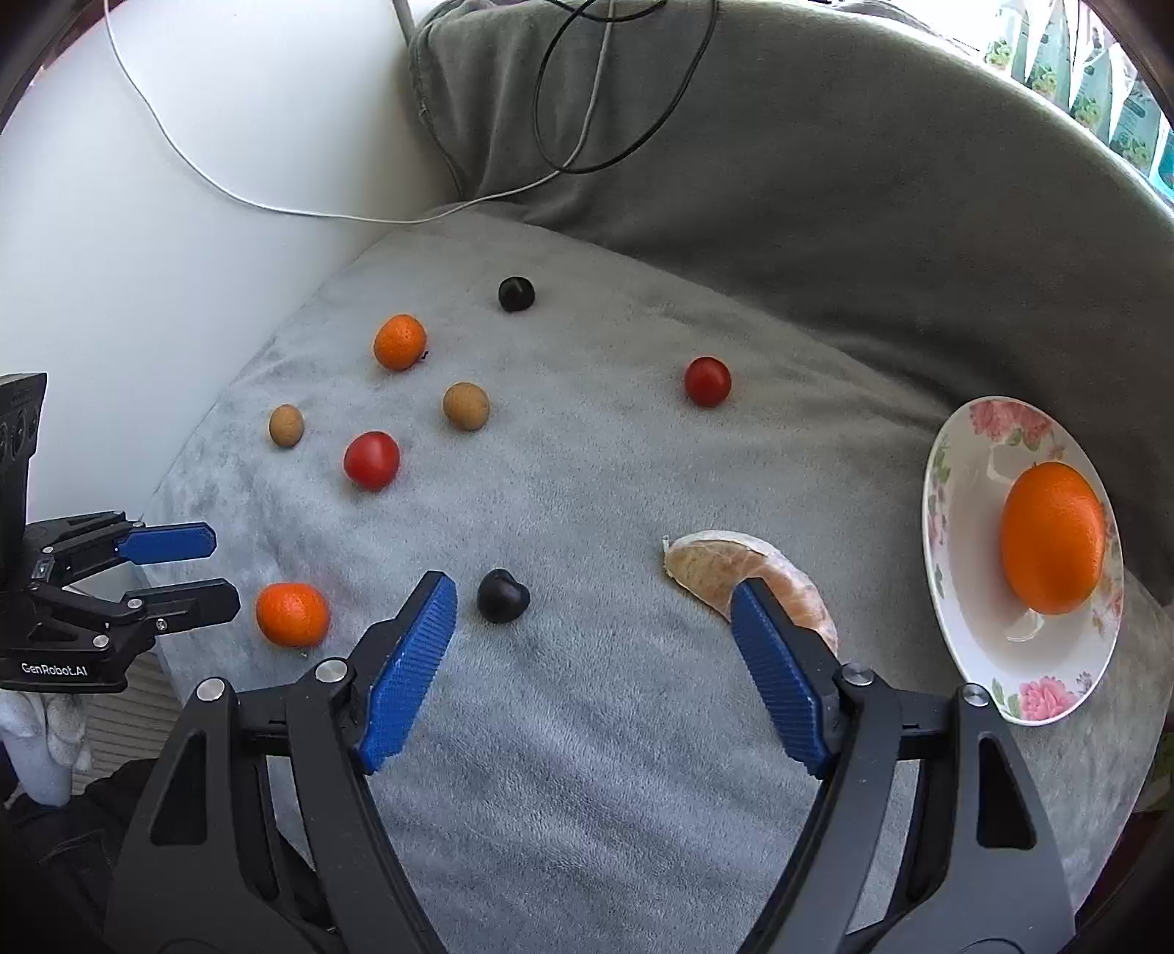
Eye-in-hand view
(1) If the peeled orange segment seen at 711,561 drifted to the left in the image and the small dark fruit seen at 503,597 didn't move, would the two get closer horizontally?
Solution: yes
(2) Between the peeled orange segment seen at 711,561 and the small dark fruit seen at 503,597, which would max() with key set to pixel x return, the peeled orange segment seen at 711,561 or the small dark fruit seen at 503,597?
Solution: the peeled orange segment
